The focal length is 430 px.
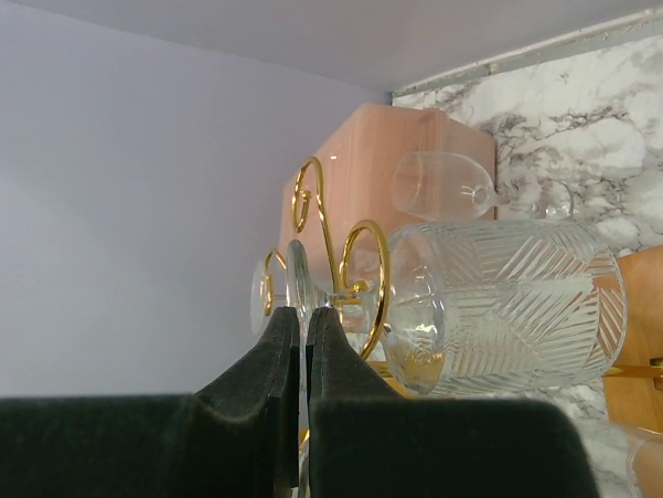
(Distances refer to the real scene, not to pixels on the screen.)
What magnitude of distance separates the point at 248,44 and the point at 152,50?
0.661ft

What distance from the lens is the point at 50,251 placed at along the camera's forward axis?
867 millimetres

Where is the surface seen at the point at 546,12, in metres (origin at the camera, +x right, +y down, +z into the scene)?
(0.245, -0.269, 0.493)

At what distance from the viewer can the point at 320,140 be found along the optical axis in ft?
3.28

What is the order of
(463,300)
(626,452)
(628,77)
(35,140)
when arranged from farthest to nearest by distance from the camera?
1. (35,140)
2. (628,77)
3. (626,452)
4. (463,300)

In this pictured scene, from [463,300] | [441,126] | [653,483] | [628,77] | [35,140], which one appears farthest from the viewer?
[35,140]

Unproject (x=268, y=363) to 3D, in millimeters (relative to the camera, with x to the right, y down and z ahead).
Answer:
(-13, 24, 89)

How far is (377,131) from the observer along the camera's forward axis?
0.55 meters

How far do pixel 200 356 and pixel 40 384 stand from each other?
329 millimetres

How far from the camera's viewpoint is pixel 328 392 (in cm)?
7.4

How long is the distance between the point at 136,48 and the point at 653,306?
0.94m

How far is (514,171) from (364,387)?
57.3cm

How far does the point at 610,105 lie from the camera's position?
45.7 cm

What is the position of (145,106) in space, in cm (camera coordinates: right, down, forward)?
(-38.1, -29.0, 88.0)

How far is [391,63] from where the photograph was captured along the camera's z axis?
80.3 centimetres

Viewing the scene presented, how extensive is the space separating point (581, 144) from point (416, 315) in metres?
0.43

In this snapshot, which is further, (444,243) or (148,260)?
(148,260)

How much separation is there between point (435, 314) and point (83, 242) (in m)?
0.91

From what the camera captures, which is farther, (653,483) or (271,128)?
(271,128)

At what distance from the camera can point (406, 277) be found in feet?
0.56

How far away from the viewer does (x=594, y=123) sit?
47.5 cm

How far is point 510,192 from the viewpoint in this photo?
583 mm

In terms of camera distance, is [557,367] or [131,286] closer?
[557,367]
